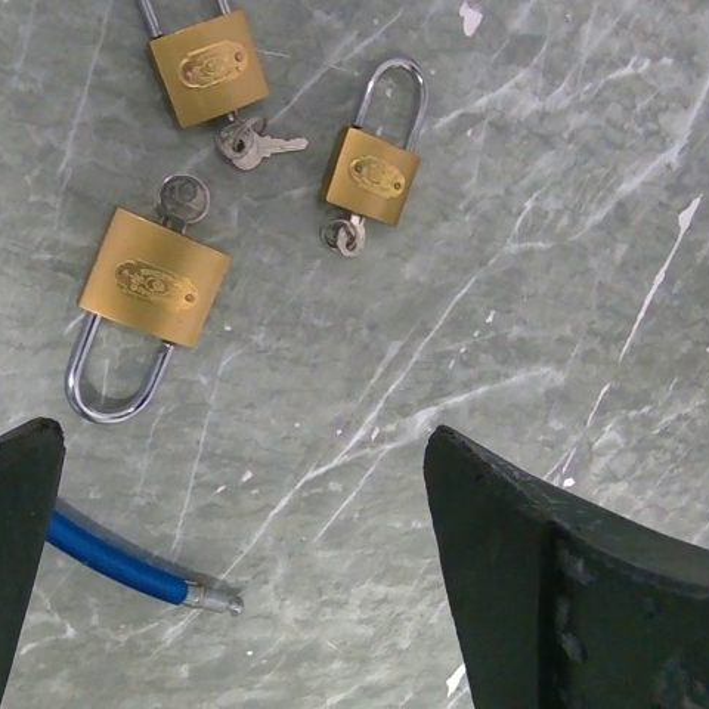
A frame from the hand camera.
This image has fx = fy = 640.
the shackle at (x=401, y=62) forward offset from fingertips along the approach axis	179 millimetres
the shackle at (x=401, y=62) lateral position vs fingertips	right by 59 millimetres
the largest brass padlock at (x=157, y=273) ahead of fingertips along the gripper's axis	92 millimetres
